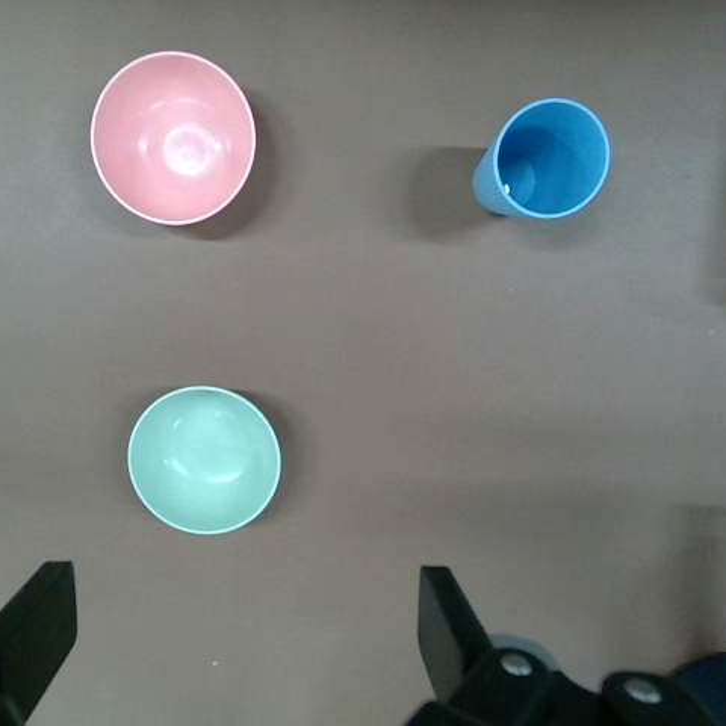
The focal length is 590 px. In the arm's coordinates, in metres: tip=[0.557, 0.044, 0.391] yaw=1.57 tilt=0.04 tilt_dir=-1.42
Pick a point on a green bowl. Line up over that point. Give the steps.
Green bowl: pixel (204, 452)
Going straight down, the gripper lands at: (294, 377)
Offset right in the image ≈ -0.087 m
Offset up in the image ≈ -0.072 m
Image right, in the arm's axes = (cos(yaw), sin(yaw)) = (cos(1.57), sin(1.57)) = (0.001, 1.000)
Image up, in the arm's axes = (-sin(yaw), cos(yaw)) = (-1.000, 0.001)
Move = offset right × image right + offset up × image up = -0.087 × (0.001, 1.000) + (-0.072) × (-1.000, 0.001) = (0.072, -0.087) m
Target = tip + move = (0.557, 0.044) + (0.072, -0.087) = (0.629, -0.043) m
Distance to move = √(0.072² + (-0.087)²) = 0.113 m
Lined up before the move (within 0.02 m)? 0.113 ≥ 0.02, so no
